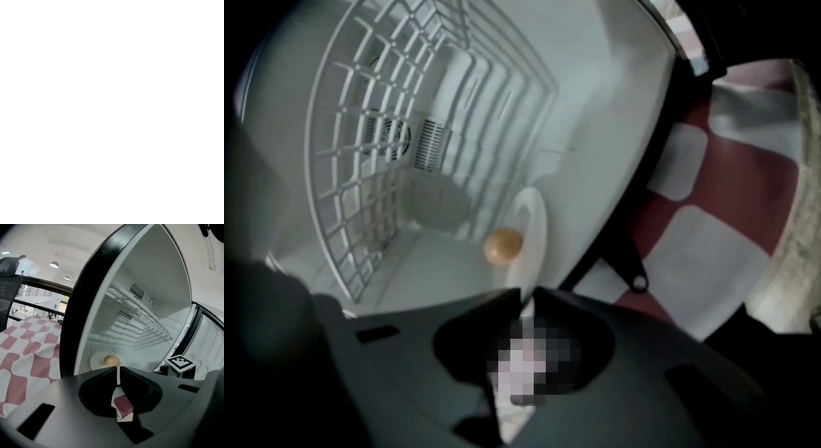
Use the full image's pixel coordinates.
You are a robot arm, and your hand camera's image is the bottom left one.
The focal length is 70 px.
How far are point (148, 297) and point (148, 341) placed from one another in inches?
10.18

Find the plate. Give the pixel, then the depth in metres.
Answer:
(95, 360), 0.225 metres

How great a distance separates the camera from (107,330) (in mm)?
320

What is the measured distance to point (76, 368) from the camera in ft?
0.291

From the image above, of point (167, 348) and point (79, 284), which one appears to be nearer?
point (79, 284)

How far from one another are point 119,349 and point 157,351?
0.215 metres

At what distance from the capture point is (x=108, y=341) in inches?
13.94

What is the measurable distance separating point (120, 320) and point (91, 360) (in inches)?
8.73

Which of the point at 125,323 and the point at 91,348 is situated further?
the point at 125,323

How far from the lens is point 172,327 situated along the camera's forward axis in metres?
0.255

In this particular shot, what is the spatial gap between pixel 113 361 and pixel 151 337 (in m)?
0.273

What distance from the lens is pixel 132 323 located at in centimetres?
35.6

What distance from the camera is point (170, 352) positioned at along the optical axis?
247mm

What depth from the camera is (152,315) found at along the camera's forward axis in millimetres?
118

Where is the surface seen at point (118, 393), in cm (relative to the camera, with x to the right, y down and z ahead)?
(1.9, 20.6, 19.2)

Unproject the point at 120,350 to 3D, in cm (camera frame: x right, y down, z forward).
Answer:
(4.7, 8.3, 37.8)

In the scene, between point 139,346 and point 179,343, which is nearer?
point 179,343

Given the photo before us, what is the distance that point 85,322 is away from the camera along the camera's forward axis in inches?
2.49
